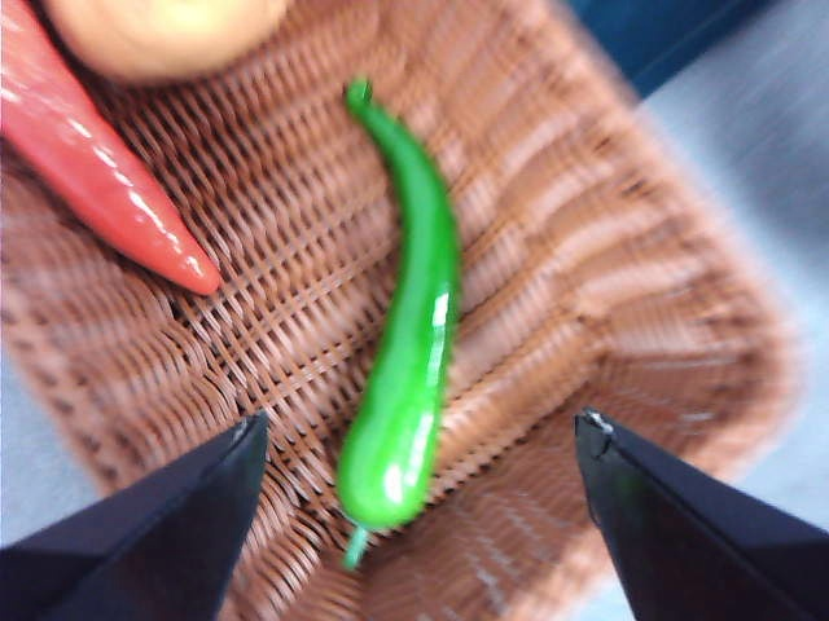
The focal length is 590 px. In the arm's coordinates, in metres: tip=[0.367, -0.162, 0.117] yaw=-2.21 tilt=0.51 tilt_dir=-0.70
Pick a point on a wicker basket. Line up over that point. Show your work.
Wicker basket: at (609, 271)
Going straight down, the gripper lands at: (418, 420)
Error right in the picture ≈ 0.071 m
Error up in the picture ≈ 0.053 m
Picture right, in the arm's axes = (cos(yaw), sin(yaw)) = (cos(-2.21), sin(-2.21)) = (-0.597, -0.803)
Picture up, in the arm's axes = (-sin(yaw), cos(yaw)) = (0.803, -0.597)
Move = error right · picture right + error up · picture up = 0.071 · (-0.597, -0.803) + 0.053 · (0.803, -0.597) = (0.000, -0.089) m
Target = tip + move = (0.367, -0.162) + (0.000, -0.089) = (0.367, -0.251) m
Distance to move = √(0.000² + (-0.089)²) = 0.089 m
Lined up before the move (within 0.02 m)? 0.089 ≥ 0.02, so no
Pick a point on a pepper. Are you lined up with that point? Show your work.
Pepper: at (404, 337)
Going straight down, the gripper lands at: (418, 420)
Error right in the picture ≈ -0.004 m
Error up in the picture ≈ 0.028 m
Picture right, in the arm's axes = (cos(yaw), sin(yaw)) = (cos(-2.21), sin(-2.21)) = (-0.597, -0.803)
Picture up, in the arm's axes = (-sin(yaw), cos(yaw)) = (0.803, -0.597)
Move = error right · picture right + error up · picture up = -0.004 · (-0.597, -0.803) + 0.028 · (0.803, -0.597) = (0.025, -0.014) m
Target = tip + move = (0.367, -0.162) + (0.025, -0.014) = (0.392, -0.176) m
Distance to move = √(0.025² + (-0.014)²) = 0.029 m
Lined up (within 0.02 m)? 0.029 ≥ 0.02, so no
